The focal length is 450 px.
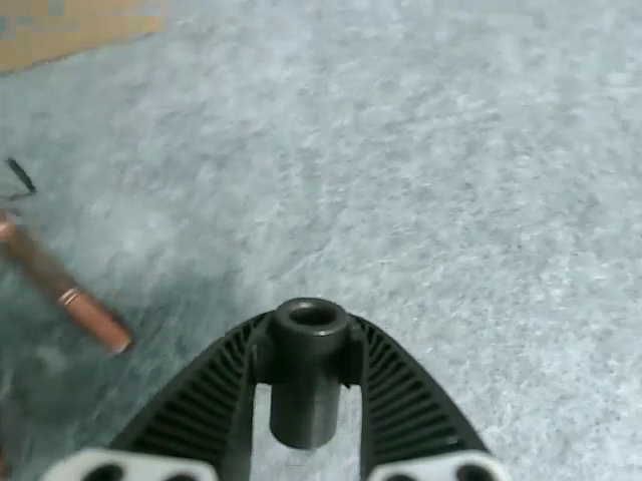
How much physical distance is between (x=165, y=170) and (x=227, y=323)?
2.65 inches

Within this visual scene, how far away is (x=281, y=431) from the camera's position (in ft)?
0.398

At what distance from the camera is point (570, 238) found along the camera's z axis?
19.5 centimetres

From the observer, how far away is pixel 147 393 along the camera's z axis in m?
0.167

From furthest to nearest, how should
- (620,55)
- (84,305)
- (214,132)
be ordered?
1. (620,55)
2. (214,132)
3. (84,305)

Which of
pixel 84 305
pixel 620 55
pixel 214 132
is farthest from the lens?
pixel 620 55

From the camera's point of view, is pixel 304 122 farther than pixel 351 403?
Yes

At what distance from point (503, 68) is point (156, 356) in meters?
0.195

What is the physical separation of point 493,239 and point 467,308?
0.103 ft

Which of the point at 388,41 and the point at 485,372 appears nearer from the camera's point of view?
the point at 485,372

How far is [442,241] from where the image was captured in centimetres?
19.0

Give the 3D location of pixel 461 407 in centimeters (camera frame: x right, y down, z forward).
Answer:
(5.0, 6.5, 17.6)

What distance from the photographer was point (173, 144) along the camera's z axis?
0.616ft

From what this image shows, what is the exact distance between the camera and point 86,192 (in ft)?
0.591

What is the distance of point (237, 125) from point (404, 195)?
0.077m

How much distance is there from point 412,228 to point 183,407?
12.6cm

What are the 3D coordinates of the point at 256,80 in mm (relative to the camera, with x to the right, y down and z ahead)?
(-34, -70, 198)

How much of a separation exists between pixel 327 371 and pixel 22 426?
0.406 feet

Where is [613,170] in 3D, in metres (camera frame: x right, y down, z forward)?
(0.126, -0.031, 0.204)

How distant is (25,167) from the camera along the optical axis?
180 millimetres

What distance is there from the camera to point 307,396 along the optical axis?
0.376 ft

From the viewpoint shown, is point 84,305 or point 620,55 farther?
point 620,55

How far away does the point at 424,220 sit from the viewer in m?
0.191
